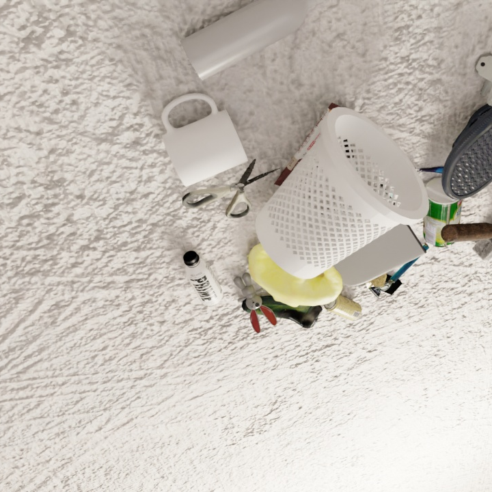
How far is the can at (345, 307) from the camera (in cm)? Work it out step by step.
Edges: (326, 304), (358, 318)
Real size across the view ≈ 6.9 cm
Size in pixels = √((358 - 326)² + (318 - 304)²) = 35 px
Focal length ≈ 630 px
Distance from the camera = focal length · real size / size in pixels = 630 · 6.9 / 35 = 124.2 cm
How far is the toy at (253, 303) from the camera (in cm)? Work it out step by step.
Edges: (236, 276), (260, 331)
Real size across the view ≈ 10.7 cm
Size in pixels = √((260 - 236)² + (331 - 276)²) = 60 px
Distance from the camera = focal length · real size / size in pixels = 630 · 10.7 / 60 = 112.3 cm
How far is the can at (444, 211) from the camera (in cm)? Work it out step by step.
Edges: (439, 175), (436, 246)
Real size across the view ≈ 12.7 cm
Size in pixels = √((439 - 436)² + (246 - 175)²) = 71 px
Distance from the camera = focal length · real size / size in pixels = 630 · 12.7 / 71 = 112.7 cm
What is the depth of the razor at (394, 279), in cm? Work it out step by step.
Edges: (368, 289), (428, 246)
Real size across the view ≈ 14.5 cm
Size in pixels = √((428 - 368)² + (289 - 246)²) = 74 px
Distance from the camera = focal length · real size / size in pixels = 630 · 14.5 / 74 = 123.4 cm
